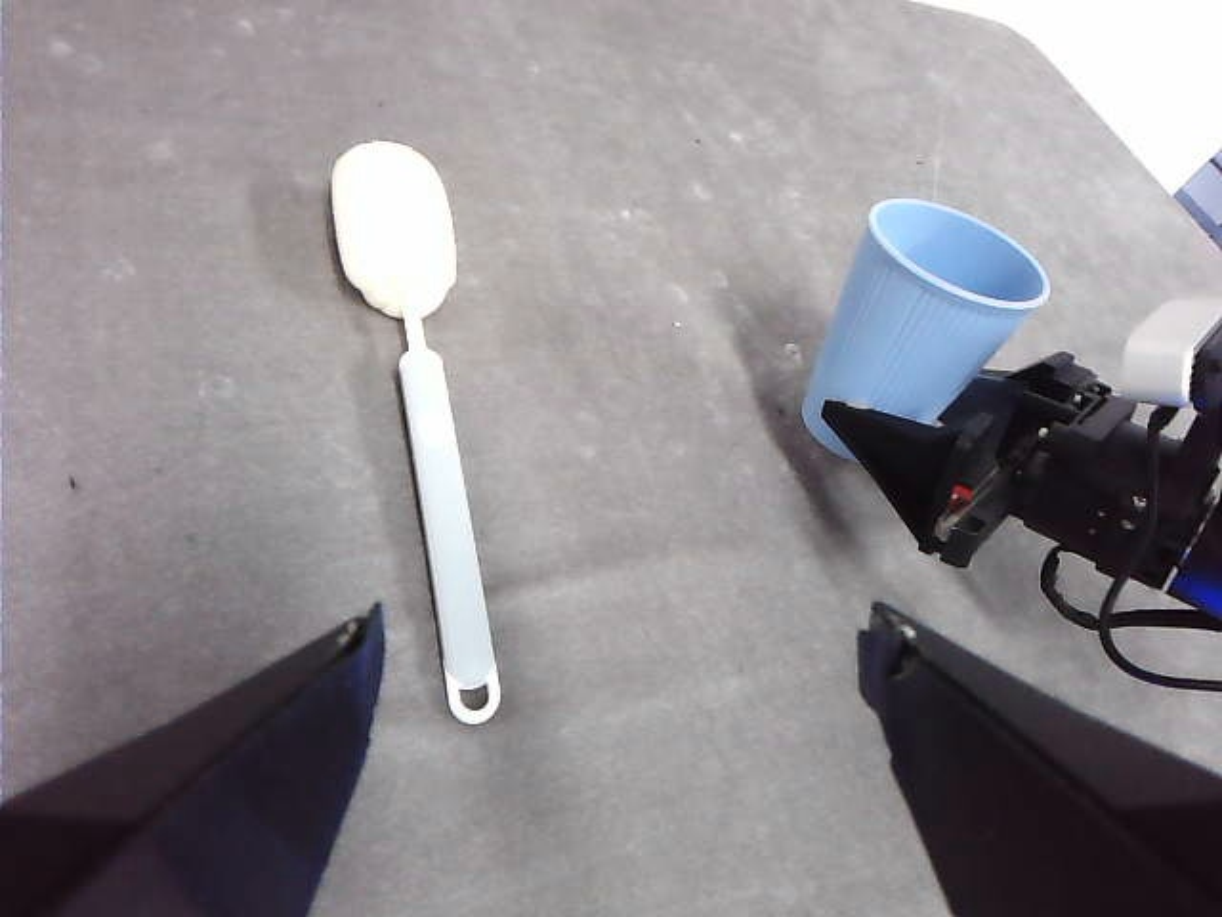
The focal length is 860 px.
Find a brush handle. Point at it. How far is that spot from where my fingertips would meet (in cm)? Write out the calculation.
Where the fingertips would meet: at (624, 635), depth ≈ 13.3 cm
Brush handle: at (468, 660), depth ≈ 32.4 cm
Ahead = object depth − fingertip depth = 32.4 − 13.3 = 19.1 cm
Right of the fingertips ≈ -5.8 cm
Down from the fingertips ≈ 4.8 cm
Total distance = √(ahead² + right² + down²) = √(19.1² + (-5.8)² + 4.8²) = 20.5 cm
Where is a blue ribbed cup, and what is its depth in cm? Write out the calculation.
Location: (940, 287)
Edge pixels: (836, 310), (984, 363)
Span in pixels = √((984 − 836)² + (363 − 310)²) = 157 px
True span ≈ 6.6 cm
Distance from the camera = focal length × true span ÷ span in pixels = 860 × 6.6 ÷ 157 = 36.2 cm
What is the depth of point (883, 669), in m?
0.12
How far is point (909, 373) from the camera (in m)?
0.37
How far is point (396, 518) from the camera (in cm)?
36.0
